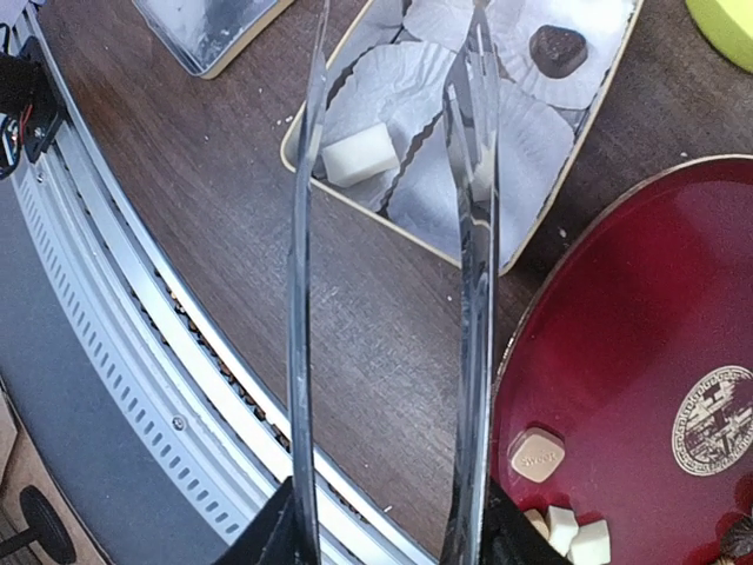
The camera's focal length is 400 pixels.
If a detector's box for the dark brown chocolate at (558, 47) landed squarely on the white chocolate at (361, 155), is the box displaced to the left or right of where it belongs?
left
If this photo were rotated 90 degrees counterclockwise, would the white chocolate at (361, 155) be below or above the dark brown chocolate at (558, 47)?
below
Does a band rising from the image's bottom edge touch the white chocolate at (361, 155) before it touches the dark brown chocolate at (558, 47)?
yes
